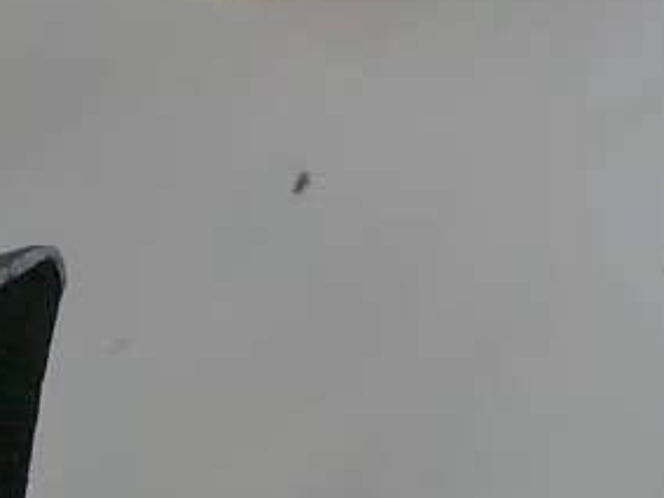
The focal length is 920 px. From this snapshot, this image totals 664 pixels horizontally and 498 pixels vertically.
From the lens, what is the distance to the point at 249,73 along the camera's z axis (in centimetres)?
25.9

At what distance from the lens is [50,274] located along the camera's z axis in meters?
0.10

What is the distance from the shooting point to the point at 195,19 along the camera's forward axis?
273 millimetres

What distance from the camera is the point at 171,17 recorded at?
274mm
